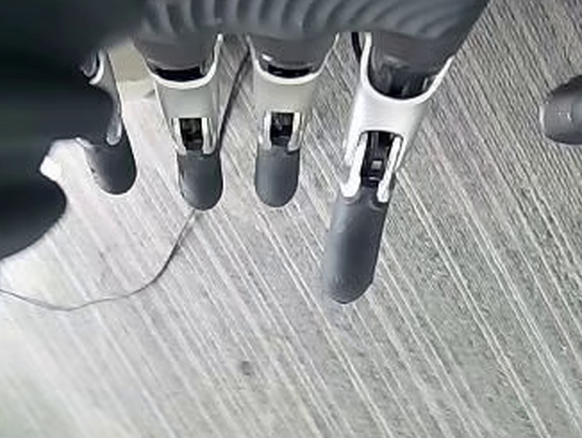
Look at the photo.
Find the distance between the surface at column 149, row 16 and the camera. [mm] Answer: 79
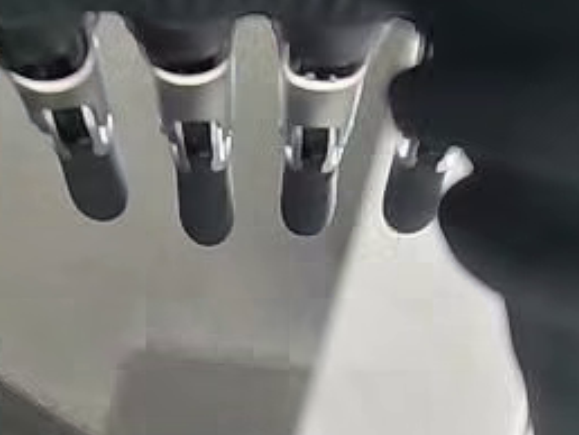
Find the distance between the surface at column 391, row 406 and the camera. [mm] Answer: 203
